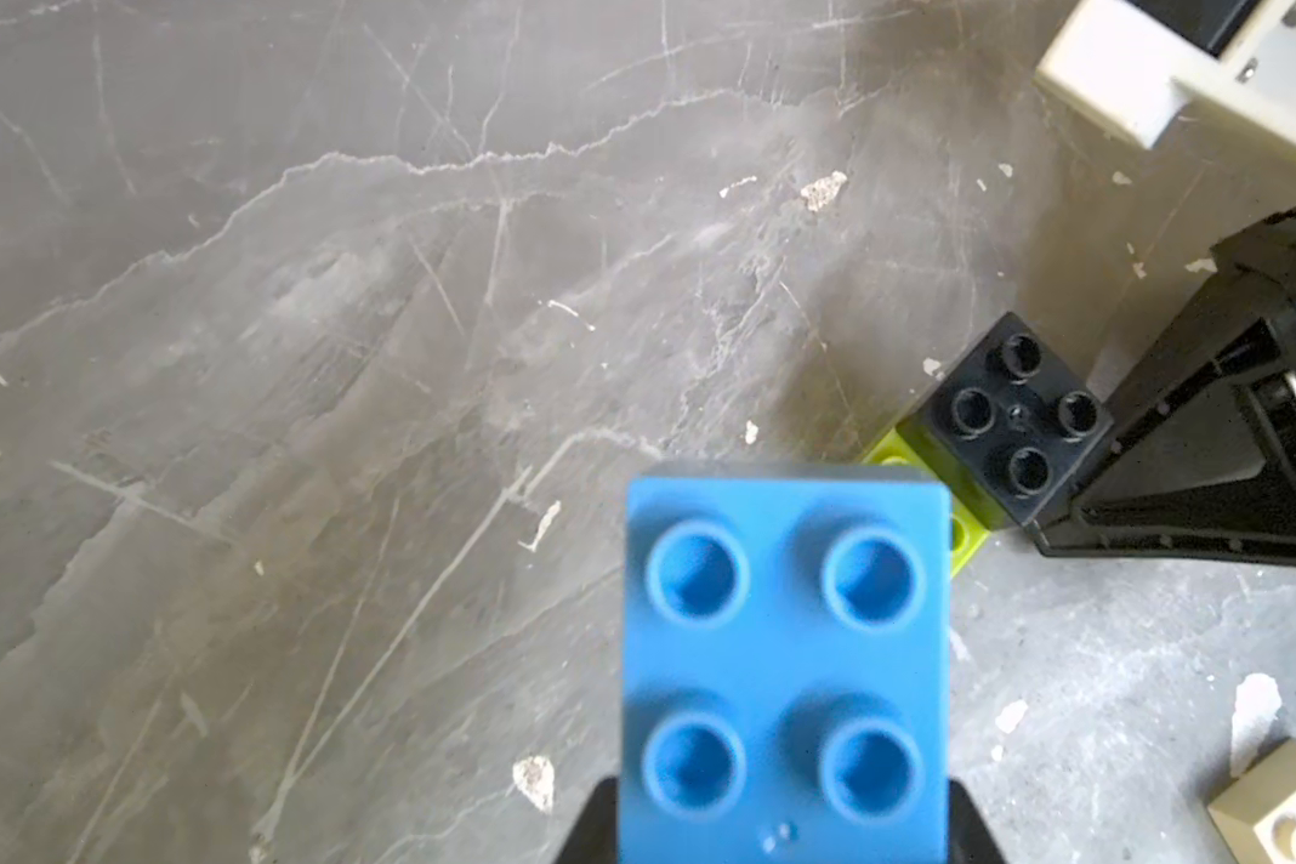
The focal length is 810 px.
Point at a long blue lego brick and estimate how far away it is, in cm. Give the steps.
Position in the image: (784, 790)
Edges: (620, 791), (946, 794)
Size in the image = sqrt((946 - 620)^2 + (794 - 791)^2) = 326 px
Real size: about 3.1 cm
Depth = focal length * real size / size in the image = 810 * 3.1 / 326 = 7.7 cm
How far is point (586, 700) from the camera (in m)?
0.204
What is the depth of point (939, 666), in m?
0.077
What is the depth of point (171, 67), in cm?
23.3
